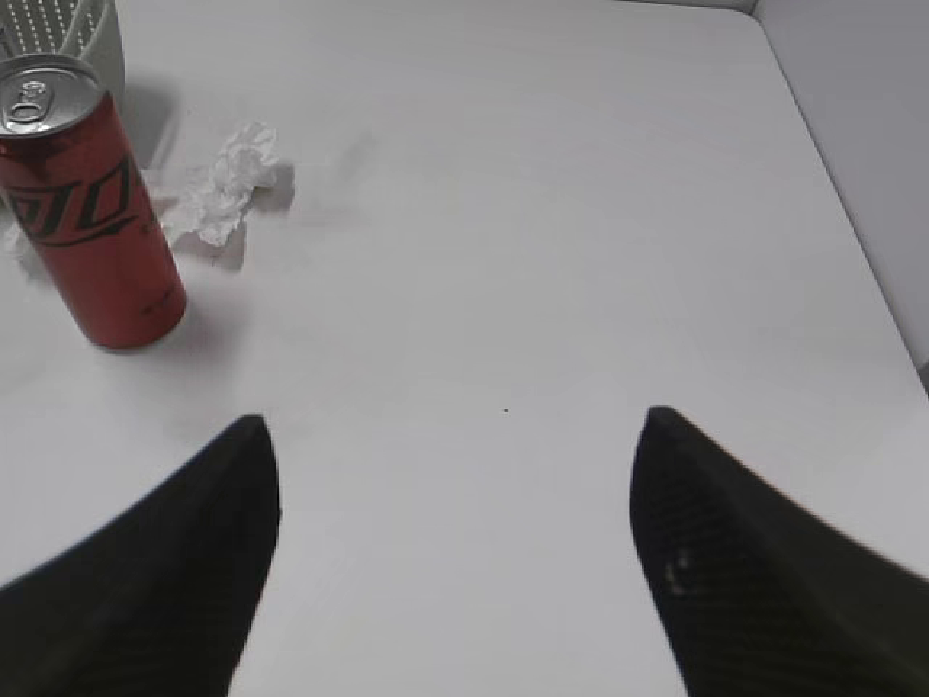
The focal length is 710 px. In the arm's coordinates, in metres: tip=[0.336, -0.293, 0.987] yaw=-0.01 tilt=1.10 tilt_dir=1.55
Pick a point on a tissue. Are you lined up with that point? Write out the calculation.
Tissue: pixel (225, 180)
Spot straight below the gripper: below the image
Offset right in the image ≈ -0.132 m
Offset up in the image ≈ 0.284 m
Image right, in the arm's axes = (cos(yaw), sin(yaw)) = (cos(-0.01), sin(-0.01)) = (1.000, -0.010)
Image up, in the arm's axes = (-sin(yaw), cos(yaw)) = (0.010, 1.000)
Move = offset right × image right + offset up × image up = -0.132 × (1.000, -0.010) + 0.284 × (0.010, 1.000) = (-0.129, 0.285) m
Target = tip + move = (0.336, -0.293) + (-0.129, 0.285) = (0.207, -0.008) m
Length of the move = √((-0.129)² + 0.285²) = 0.313 m
Lined up (within 0.02 m)? 0.313 ≥ 0.02, so no
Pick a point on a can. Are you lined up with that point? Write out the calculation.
Can: pixel (92, 196)
Spot straight below the gripper: below the image
Offset right in the image ≈ -0.148 m
Offset up in the image ≈ 0.177 m
Image right, in the arm's axes = (cos(yaw), sin(yaw)) = (cos(-0.01), sin(-0.01)) = (1.000, -0.010)
Image up, in the arm's axes = (-sin(yaw), cos(yaw)) = (0.010, 1.000)
Move = offset right × image right + offset up × image up = -0.148 × (1.000, -0.010) + 0.177 × (0.010, 1.000) = (-0.146, 0.178) m
Target = tip + move = (0.336, -0.293) + (-0.146, 0.178) = (0.190, -0.115) m
Length of the move = √((-0.146)² + 0.178²) = 0.230 m
Lined up (within 0.02 m)? 0.230 ≥ 0.02, so no
